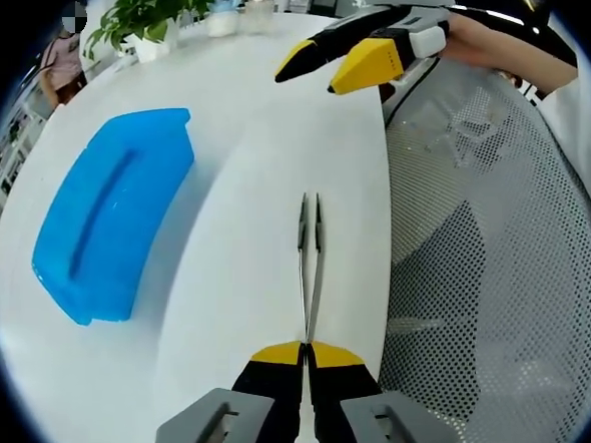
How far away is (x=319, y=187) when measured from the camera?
0.575 feet

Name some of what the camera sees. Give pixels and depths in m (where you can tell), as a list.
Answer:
- mesh chair (477,230)
- tweezers (302,237): 0.152 m
- container (111,224)

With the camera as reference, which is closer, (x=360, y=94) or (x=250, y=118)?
(x=250, y=118)

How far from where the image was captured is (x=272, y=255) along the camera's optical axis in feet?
0.48

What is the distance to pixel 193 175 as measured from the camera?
6.78 inches

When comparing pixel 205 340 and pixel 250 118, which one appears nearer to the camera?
pixel 205 340

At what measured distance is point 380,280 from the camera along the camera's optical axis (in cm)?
14.2

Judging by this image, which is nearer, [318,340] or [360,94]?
[318,340]

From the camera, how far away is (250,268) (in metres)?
0.14

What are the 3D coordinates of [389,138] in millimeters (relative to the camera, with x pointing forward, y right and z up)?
(243, 120, 111)

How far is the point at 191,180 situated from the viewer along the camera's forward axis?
0.555ft

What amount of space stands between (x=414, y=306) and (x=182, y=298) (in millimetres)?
185

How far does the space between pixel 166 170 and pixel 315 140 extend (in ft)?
0.46

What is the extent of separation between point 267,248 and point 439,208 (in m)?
0.17

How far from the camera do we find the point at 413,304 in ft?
0.50

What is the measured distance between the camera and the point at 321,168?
0.609 feet

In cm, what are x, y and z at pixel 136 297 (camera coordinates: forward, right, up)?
(11.9, -12.1, -5.3)

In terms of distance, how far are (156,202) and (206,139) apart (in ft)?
0.30
